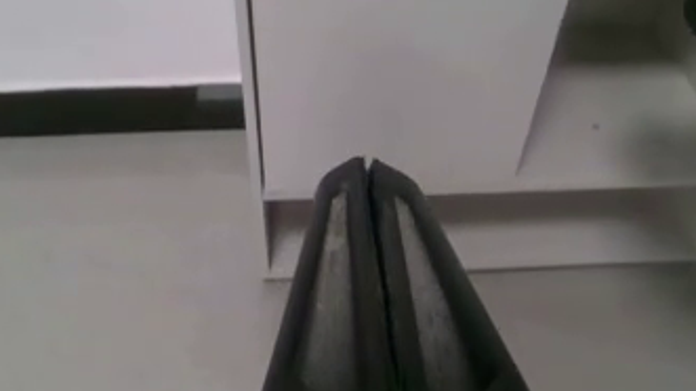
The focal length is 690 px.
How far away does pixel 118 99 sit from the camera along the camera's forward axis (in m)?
0.815

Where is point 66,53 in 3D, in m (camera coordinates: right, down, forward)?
(-0.323, -0.163, 0.776)

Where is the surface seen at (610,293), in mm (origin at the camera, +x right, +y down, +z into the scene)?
(278, 104, 744)

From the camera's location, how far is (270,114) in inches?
21.59

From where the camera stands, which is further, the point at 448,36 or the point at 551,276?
the point at 551,276

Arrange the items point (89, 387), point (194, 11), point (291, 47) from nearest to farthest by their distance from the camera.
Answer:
point (291, 47) < point (89, 387) < point (194, 11)

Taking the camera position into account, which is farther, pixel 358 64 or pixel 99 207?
pixel 99 207

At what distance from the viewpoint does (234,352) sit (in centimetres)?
66.7

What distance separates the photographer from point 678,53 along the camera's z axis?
0.770 metres

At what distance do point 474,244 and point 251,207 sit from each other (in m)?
0.251

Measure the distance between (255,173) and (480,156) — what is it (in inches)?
7.75

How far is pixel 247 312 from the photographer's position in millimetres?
696

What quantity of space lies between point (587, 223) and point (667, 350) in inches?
6.06

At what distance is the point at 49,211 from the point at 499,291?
0.505 metres

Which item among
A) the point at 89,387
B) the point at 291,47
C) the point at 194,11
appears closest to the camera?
the point at 291,47

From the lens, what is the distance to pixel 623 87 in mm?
741

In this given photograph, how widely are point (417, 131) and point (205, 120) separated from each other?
13.95 inches

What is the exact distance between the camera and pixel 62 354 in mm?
653

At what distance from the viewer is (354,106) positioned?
1.820ft

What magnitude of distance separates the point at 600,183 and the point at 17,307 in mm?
588

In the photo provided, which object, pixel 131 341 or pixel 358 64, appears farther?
pixel 131 341

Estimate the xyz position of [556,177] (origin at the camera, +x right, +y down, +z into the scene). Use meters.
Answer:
(0.194, -0.017, 0.659)

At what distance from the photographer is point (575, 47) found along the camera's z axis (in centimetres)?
78.2
